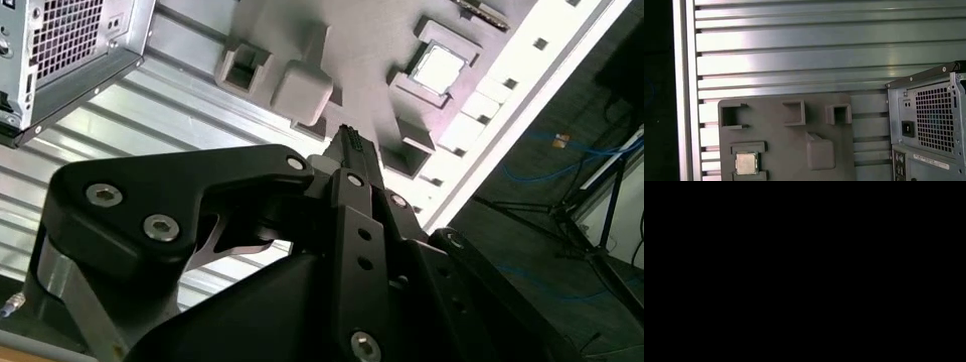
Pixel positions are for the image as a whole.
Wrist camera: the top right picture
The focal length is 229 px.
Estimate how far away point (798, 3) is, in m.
0.391
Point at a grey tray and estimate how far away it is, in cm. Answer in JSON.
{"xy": [780, 139], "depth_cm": 37.6}
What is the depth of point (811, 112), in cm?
38.0
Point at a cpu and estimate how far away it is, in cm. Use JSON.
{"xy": [746, 163], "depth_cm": 36.0}
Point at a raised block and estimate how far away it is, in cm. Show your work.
Position in the image: (820, 151)
Edge pixels: (806, 151), (834, 150)
Apparent span = √((834 − 806)² + (151 − 150)²) = 28 px
Actual span ≈ 2.9 cm
Distance = focal length × actual span / apparent span = 229 × 2.9 / 28 = 23.7 cm
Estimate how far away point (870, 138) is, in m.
0.388
